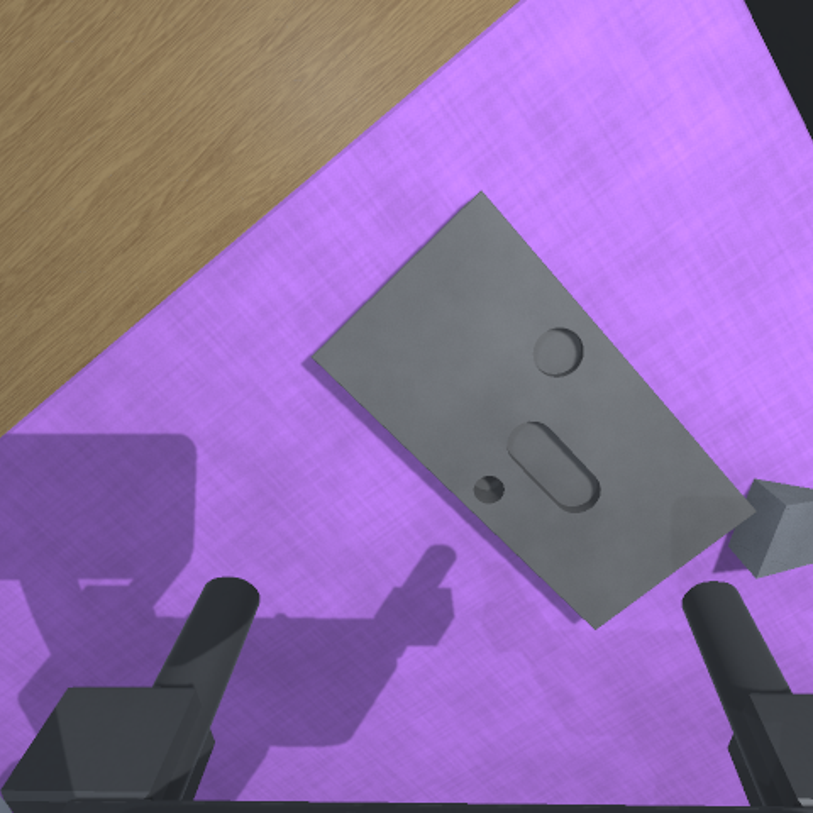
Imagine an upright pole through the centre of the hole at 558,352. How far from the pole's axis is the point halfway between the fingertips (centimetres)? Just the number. 5.1
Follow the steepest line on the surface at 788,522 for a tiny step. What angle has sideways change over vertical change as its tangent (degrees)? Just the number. 62
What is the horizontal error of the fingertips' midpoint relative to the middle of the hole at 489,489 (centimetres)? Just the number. 3.9
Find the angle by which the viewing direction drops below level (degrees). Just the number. 72
